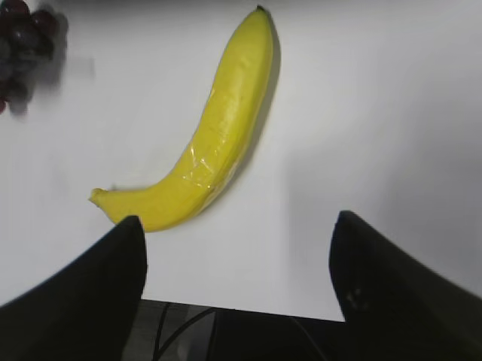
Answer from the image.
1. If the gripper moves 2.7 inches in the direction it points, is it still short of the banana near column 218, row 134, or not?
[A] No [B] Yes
B
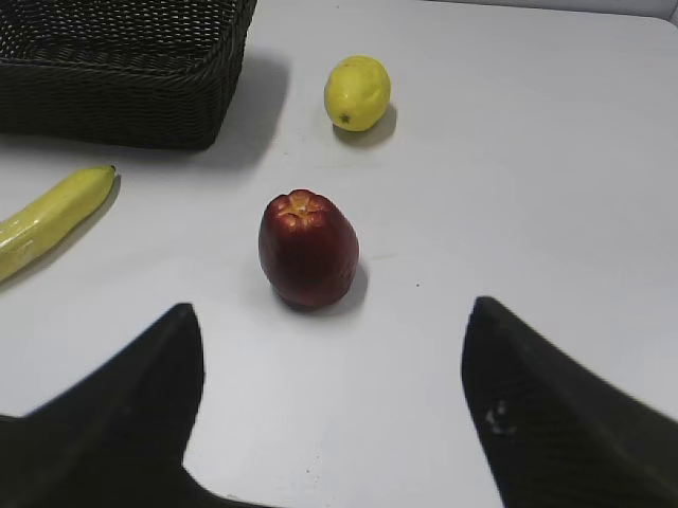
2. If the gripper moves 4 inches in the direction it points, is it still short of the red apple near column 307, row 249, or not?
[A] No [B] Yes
B
